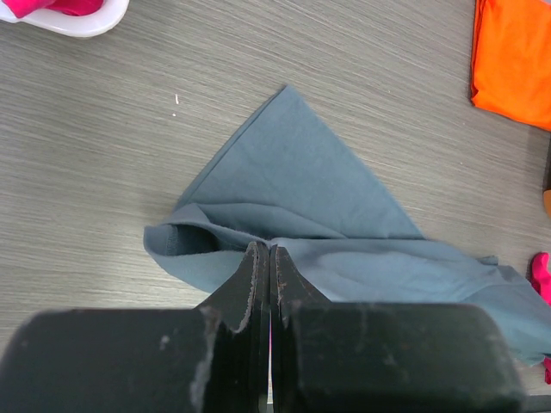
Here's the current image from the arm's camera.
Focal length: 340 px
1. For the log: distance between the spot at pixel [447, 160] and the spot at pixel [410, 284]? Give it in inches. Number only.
8.2
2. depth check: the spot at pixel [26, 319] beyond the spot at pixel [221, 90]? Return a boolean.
false
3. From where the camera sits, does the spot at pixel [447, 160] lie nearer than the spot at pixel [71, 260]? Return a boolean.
false
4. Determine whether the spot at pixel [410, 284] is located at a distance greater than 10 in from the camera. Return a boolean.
true
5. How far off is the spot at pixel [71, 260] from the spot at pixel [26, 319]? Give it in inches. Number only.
2.6
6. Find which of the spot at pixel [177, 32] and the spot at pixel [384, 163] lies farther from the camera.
spot at pixel [384, 163]
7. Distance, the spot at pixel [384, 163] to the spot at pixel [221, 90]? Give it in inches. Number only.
9.6
